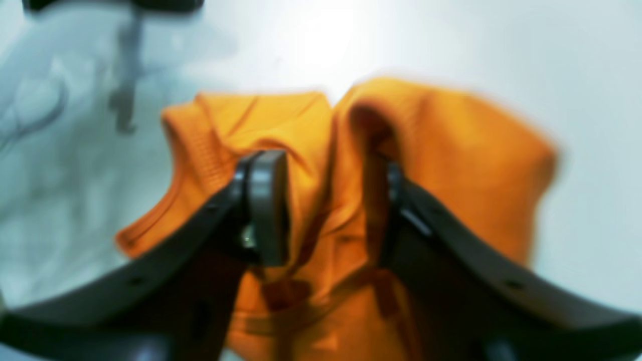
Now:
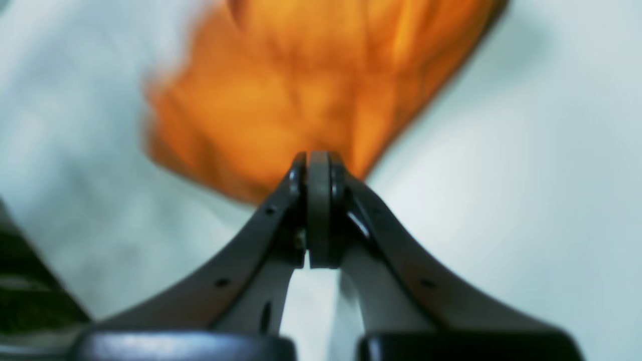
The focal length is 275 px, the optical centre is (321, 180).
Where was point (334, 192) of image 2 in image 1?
on the gripper
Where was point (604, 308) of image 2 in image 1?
out of view
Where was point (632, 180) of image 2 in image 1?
out of view
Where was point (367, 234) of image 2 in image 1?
on the gripper
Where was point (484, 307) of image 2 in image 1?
on the gripper
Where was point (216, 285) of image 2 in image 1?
on the gripper
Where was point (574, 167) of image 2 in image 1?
out of view
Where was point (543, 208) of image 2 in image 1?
out of view
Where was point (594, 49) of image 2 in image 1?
out of view
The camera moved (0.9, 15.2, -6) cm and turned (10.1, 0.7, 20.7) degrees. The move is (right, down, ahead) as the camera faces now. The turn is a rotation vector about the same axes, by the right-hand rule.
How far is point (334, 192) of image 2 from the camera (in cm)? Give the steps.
In image 1: it moves with the camera, so can't triangulate
Depth: about 9.2 cm
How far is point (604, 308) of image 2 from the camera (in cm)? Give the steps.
In image 1: out of view, so can't triangulate
Depth: about 14.6 cm
